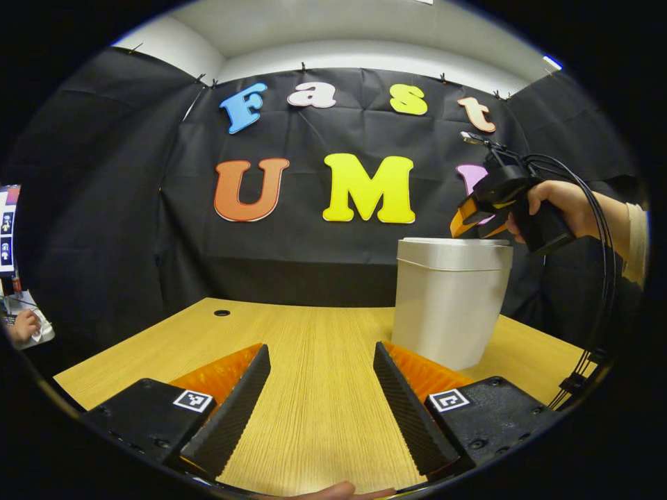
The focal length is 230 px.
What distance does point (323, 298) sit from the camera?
2.418ft

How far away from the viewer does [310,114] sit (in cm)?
74.8

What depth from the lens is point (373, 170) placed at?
2.497 ft

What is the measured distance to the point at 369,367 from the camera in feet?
1.179

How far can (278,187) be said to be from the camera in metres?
0.736

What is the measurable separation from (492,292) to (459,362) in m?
0.153

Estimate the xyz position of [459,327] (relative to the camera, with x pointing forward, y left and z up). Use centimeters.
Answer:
(29.2, -20.2, -13.8)

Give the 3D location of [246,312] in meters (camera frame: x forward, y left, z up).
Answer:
(0.618, 0.264, -0.215)

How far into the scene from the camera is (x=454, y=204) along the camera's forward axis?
75.8 centimetres

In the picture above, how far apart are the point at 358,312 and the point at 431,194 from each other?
0.560m

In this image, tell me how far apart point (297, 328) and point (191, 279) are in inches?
19.03

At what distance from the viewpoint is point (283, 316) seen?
2.015ft

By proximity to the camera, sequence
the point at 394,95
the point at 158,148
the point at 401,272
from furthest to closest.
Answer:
1. the point at 394,95
2. the point at 158,148
3. the point at 401,272

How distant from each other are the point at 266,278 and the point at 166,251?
42.0 centimetres

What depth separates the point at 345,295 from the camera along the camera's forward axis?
2.428 feet

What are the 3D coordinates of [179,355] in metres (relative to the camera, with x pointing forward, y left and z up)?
(0.311, 0.301, -0.235)

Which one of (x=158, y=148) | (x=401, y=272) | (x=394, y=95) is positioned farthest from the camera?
(x=394, y=95)

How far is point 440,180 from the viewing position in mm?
774

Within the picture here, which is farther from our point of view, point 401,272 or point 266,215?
point 266,215

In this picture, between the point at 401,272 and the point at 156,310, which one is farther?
the point at 156,310

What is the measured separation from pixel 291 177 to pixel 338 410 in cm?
76.5

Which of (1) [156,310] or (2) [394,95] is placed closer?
(1) [156,310]

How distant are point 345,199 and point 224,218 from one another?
0.438 m
